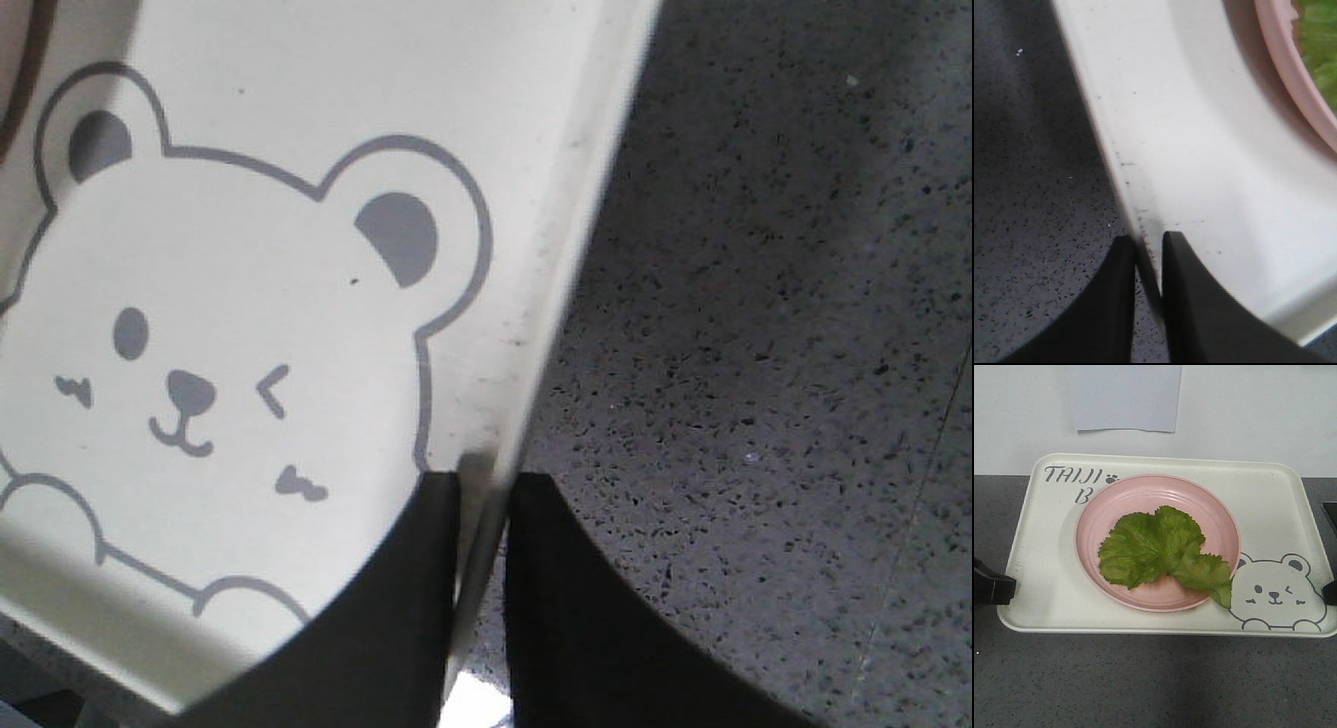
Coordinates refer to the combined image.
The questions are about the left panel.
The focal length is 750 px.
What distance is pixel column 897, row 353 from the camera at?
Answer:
approximately 22.3 centimeters
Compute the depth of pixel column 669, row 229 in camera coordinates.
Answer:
approximately 24.8 centimeters
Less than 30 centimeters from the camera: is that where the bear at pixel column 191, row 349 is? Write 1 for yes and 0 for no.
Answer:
1
